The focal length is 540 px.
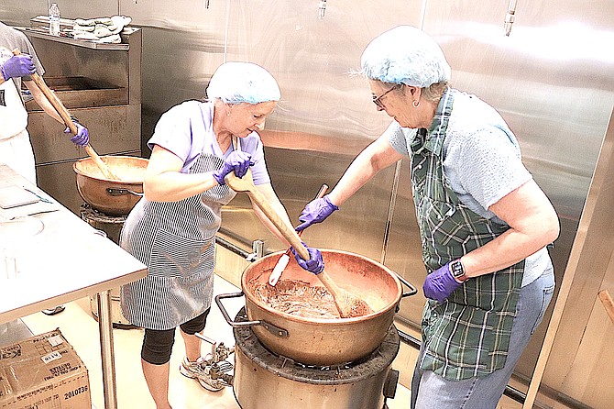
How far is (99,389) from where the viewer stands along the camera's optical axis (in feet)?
7.08

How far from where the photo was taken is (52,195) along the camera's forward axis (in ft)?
10.0

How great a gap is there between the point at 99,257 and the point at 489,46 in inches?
57.9

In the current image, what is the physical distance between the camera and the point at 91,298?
100 inches

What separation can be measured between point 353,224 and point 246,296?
1056mm

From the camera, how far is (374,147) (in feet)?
5.70

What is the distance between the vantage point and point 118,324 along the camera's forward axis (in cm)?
255

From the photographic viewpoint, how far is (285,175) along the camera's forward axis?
2.80m

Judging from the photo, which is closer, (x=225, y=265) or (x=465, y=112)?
(x=465, y=112)

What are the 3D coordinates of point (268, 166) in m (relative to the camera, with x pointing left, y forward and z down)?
(0.21, 2.90, -0.20)

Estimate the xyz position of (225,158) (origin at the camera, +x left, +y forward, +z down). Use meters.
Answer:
(0.25, 1.67, -0.14)

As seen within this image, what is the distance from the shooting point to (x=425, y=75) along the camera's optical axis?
1.27 meters

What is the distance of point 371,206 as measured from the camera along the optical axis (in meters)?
2.40

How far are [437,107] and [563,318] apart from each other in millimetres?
1011

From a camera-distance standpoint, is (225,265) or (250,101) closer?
(250,101)

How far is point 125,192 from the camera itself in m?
2.28

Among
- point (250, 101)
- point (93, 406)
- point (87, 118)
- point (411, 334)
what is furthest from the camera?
point (87, 118)

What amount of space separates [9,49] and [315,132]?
1.41 metres

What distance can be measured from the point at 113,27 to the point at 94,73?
483mm

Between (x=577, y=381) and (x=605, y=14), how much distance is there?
1269 mm

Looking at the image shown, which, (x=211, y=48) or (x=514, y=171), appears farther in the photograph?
(x=211, y=48)

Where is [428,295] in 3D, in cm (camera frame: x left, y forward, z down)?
(-32, 144, 24)

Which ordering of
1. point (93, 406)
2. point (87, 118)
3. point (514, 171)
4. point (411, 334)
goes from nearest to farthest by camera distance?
point (514, 171), point (93, 406), point (411, 334), point (87, 118)
